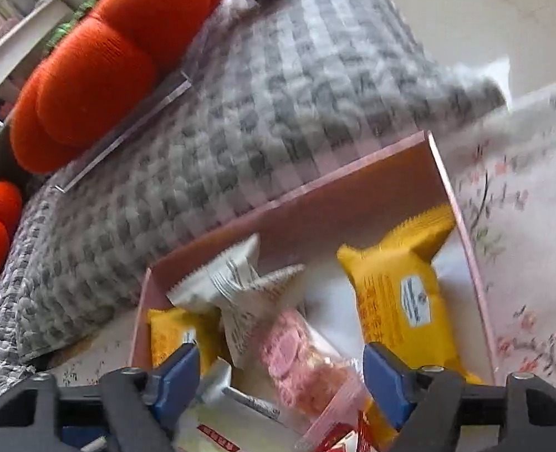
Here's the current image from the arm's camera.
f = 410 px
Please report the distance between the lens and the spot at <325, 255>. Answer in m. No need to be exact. 0.29 m
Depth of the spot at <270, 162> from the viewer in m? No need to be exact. 0.30 m
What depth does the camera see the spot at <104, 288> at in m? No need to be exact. 0.40 m
